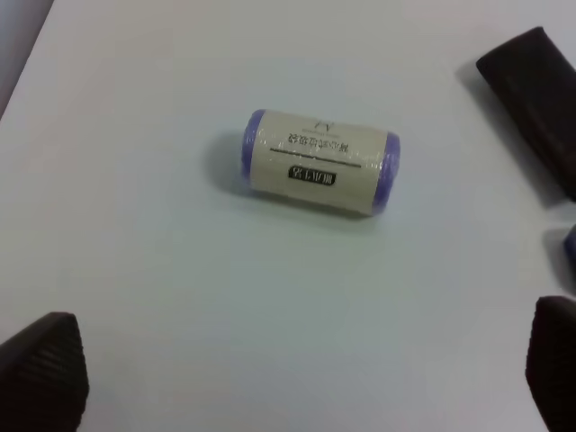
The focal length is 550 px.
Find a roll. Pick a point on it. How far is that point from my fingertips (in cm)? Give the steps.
Where the fingertips would meet: at (307, 344), depth ~ 12.0 cm
Roll: at (319, 162), depth ~ 40.0 cm
Forward = object depth - fingertip depth = 40.0 - 12.0 = 28.0 cm
Right of the fingertips ~ 1.8 cm
Down from the fingertips ~ -6.8 cm
Distance = sqrt(forward**2 + right**2 + down**2) = sqrt(28.0**2 + 1.8**2 + (-6.8)**2) = 28.9 cm
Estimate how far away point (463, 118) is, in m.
0.496
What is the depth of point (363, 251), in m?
0.422
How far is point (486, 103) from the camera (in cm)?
50.6
